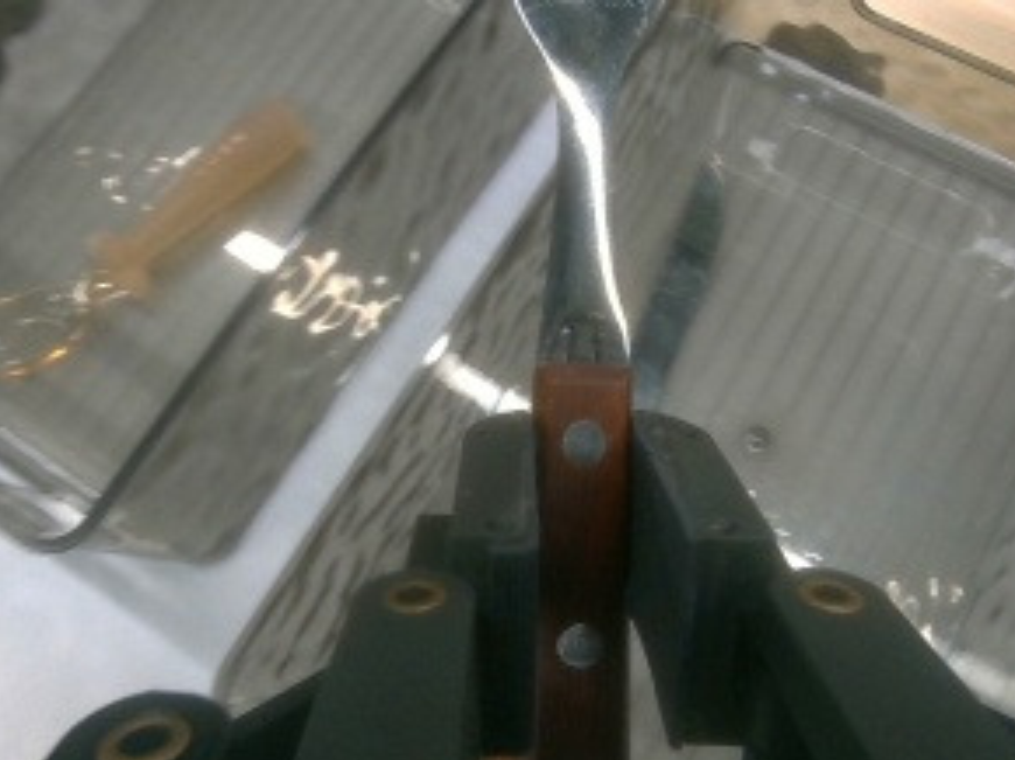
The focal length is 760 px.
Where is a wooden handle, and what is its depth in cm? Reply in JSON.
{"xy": [264, 141], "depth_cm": 24.9}
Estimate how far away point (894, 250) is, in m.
0.247
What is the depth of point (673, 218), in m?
0.252
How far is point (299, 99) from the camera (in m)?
0.270
